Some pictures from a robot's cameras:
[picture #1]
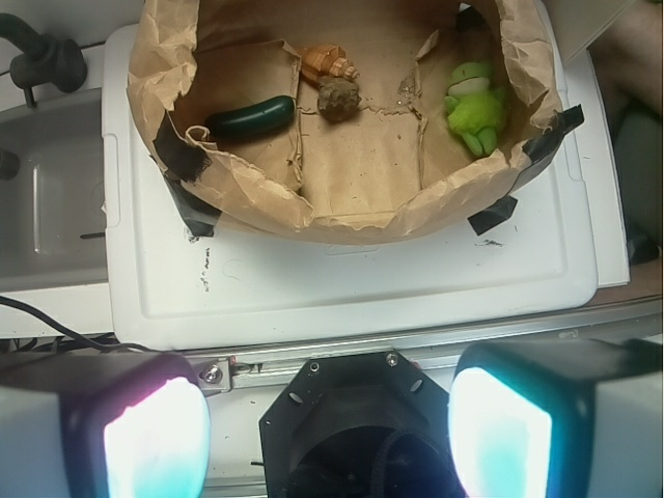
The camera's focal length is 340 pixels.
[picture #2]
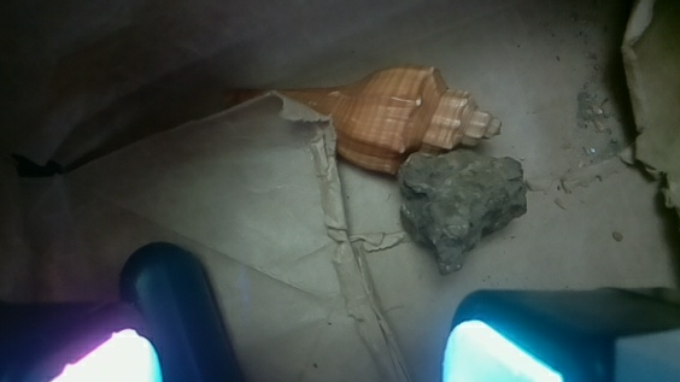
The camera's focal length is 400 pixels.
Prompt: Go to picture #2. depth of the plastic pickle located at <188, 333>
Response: 11.7 cm.

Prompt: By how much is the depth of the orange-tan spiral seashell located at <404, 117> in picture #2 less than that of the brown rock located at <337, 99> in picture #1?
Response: 15.4 cm.

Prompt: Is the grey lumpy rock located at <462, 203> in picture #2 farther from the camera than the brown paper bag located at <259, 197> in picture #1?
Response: No.

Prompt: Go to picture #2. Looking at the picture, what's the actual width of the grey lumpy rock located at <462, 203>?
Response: 3.4 cm.

